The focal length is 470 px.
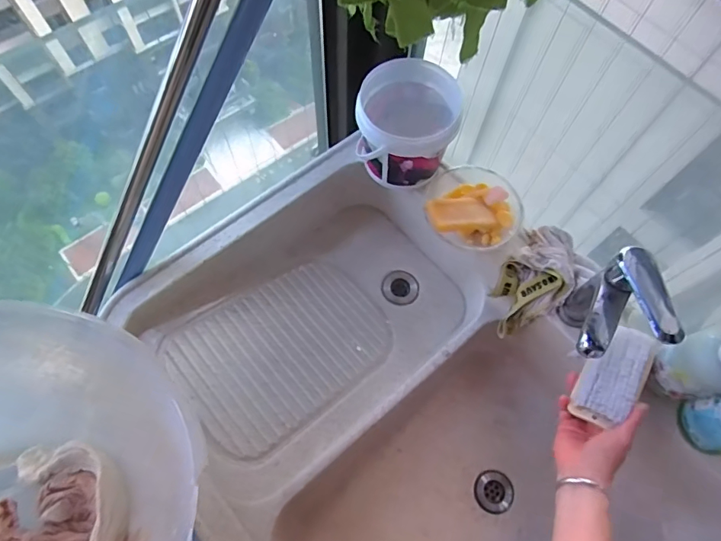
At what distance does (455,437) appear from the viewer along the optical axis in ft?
2.622

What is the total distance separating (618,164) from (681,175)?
0.319 feet

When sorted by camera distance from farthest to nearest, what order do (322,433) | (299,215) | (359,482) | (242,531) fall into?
(299,215), (359,482), (322,433), (242,531)

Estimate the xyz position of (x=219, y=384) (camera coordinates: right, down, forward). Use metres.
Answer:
(-0.199, 0.160, 0.663)

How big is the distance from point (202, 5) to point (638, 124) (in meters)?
0.614

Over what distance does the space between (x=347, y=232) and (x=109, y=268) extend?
387 millimetres

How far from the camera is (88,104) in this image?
708 millimetres

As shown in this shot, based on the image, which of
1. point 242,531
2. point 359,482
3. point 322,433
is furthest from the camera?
point 359,482

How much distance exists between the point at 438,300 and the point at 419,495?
1.039 ft

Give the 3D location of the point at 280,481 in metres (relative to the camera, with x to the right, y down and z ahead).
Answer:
(-0.103, 0.270, 0.604)

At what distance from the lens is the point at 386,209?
0.851 meters

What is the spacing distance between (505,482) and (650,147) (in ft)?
1.876

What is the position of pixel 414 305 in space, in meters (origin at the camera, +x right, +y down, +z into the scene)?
(0.091, 0.059, 0.801)

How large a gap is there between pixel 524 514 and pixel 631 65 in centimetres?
69.0

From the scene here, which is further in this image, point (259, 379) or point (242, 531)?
point (259, 379)

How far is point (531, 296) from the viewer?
673 mm

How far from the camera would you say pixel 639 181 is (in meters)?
0.742

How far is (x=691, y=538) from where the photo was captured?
673 millimetres

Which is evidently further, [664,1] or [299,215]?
[299,215]

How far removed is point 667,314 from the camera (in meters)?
0.504

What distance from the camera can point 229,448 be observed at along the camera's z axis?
618 mm

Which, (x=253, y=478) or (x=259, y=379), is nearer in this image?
(x=253, y=478)

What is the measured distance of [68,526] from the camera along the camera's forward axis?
0.516 m
